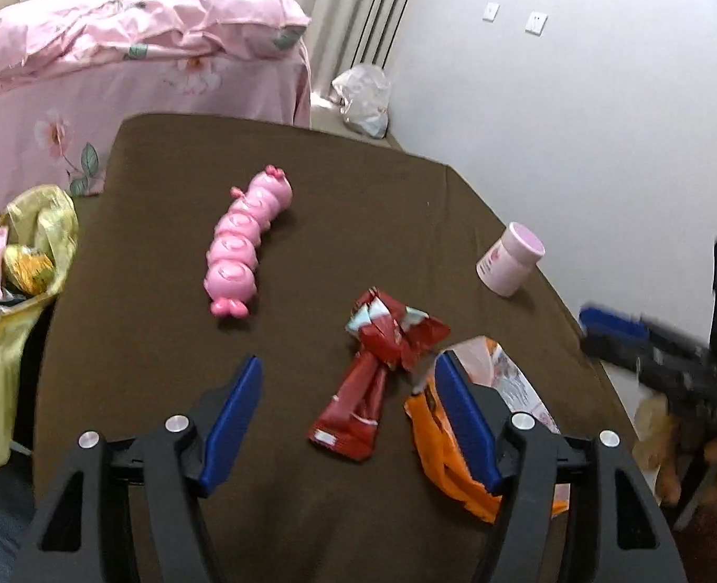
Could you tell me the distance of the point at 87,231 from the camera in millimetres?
177

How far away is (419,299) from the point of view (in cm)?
27.3

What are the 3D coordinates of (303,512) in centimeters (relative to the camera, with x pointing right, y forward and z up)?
(-2.6, 13.1, -11.0)

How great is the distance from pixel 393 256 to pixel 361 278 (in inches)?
2.16

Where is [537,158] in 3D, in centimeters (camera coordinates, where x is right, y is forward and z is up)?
(55.6, 82.1, 40.3)

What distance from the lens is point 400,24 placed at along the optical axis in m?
1.615

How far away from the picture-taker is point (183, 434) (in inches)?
2.58

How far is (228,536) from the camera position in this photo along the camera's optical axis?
10.8 cm

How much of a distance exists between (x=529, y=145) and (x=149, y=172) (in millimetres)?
1021

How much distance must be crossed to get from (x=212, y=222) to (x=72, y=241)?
0.419 ft

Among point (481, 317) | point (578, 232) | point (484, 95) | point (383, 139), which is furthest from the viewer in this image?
point (383, 139)

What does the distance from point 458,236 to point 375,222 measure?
0.119m

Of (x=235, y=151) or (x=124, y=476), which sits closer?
(x=124, y=476)

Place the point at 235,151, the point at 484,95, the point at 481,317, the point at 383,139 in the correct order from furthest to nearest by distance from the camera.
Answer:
the point at 383,139 > the point at 484,95 > the point at 235,151 > the point at 481,317

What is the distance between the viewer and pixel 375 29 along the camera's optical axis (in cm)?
164.6

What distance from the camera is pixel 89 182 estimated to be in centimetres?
43.8

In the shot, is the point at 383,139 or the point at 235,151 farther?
the point at 383,139

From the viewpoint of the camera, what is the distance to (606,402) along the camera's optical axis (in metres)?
0.275

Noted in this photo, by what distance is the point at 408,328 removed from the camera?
0.708 feet

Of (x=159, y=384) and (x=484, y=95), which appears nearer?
(x=159, y=384)

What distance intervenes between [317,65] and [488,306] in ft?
7.224

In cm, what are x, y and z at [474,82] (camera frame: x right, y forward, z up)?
(48.4, 105.6, 84.8)

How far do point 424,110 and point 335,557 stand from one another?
172.3cm
